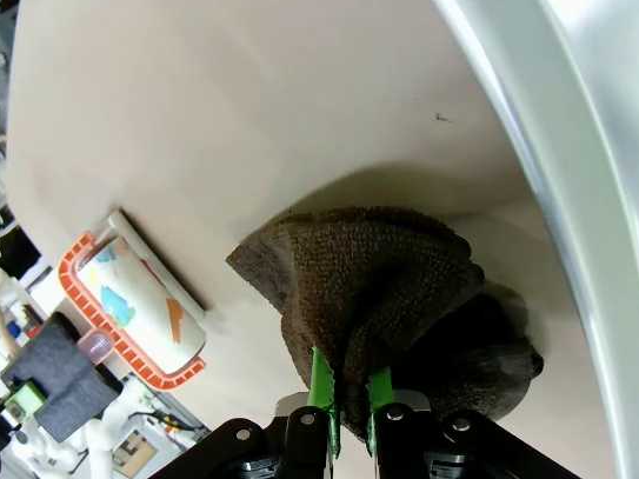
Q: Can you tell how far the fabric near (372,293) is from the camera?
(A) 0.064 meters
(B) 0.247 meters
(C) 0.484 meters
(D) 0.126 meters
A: D
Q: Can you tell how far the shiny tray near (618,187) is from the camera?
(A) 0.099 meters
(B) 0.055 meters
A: A
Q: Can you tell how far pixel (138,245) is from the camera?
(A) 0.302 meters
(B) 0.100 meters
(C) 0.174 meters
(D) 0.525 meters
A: A
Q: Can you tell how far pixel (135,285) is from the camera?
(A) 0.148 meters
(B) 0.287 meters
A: B
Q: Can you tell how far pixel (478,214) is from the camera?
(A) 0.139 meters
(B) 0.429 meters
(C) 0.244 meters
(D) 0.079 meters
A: A
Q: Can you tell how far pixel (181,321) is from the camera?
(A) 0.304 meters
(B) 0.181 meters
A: A
